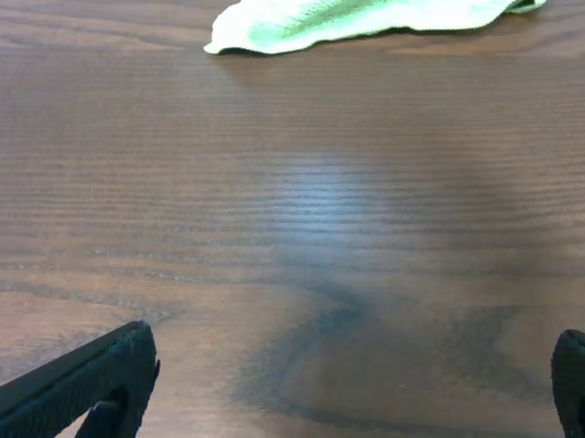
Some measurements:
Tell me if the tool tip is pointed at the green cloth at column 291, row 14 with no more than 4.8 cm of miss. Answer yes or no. no
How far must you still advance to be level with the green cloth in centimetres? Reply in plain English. 21.7 cm or so.
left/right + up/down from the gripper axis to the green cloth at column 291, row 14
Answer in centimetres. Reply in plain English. Move 3.9 cm left and 7.5 cm up.
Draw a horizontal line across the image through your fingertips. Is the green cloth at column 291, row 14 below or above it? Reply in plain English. The green cloth at column 291, row 14 appears above the fingertips in the image.
